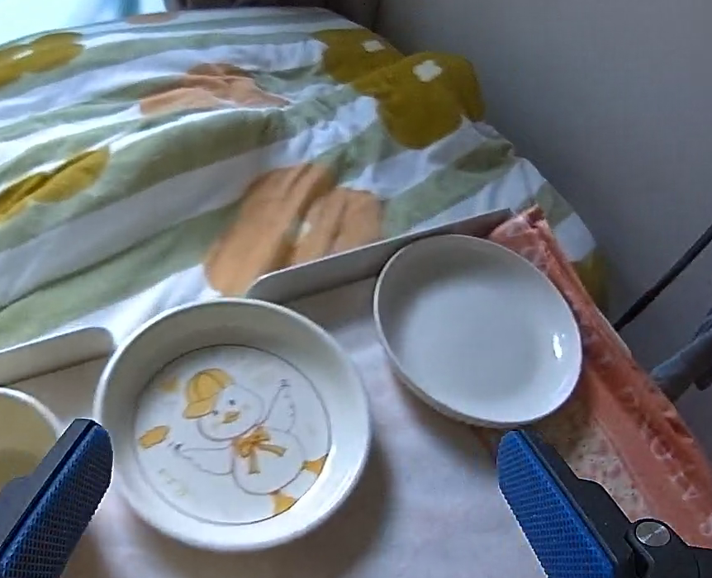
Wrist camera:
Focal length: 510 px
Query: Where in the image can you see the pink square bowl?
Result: I can't tell, because I don't see any pink square bowl.
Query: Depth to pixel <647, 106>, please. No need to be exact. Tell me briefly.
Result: Its depth is about 29 inches.
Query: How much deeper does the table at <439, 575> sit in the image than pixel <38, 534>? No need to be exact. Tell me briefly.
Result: 9 inches, approximately.
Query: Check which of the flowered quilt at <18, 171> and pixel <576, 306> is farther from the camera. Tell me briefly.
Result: The flowered quilt at <18, 171>, I'd say.
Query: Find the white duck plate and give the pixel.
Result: <234, 424>
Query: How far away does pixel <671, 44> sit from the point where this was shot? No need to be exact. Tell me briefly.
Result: 26 inches.
